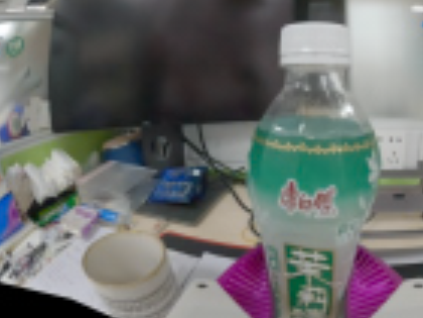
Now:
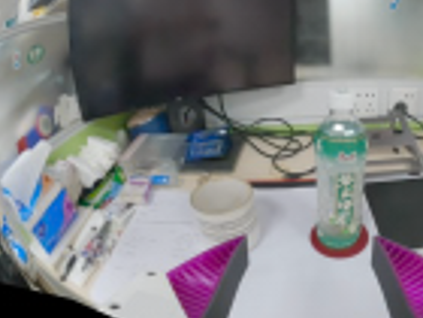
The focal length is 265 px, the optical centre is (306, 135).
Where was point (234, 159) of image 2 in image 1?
[204, 208]
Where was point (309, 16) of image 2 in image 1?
hidden
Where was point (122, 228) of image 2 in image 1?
[52, 256]
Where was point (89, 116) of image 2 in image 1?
[58, 127]
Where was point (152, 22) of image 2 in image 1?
[129, 27]
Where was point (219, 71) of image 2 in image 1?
[197, 93]
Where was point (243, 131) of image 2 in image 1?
[227, 176]
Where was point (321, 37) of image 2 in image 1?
hidden
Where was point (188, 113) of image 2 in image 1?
[167, 145]
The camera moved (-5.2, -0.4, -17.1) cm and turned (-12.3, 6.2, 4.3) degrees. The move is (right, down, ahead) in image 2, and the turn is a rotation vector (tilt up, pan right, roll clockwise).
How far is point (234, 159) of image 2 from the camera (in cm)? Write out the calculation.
In image 1: (204, 208)
Lens distortion: too large to triangulate
Depth ≈ 59.9 cm
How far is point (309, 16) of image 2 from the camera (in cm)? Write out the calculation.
In image 1: hidden, so can't triangulate
Depth ≈ 64.1 cm
